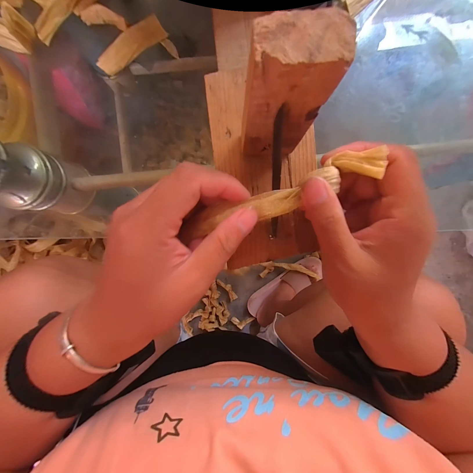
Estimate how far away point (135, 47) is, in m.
0.203
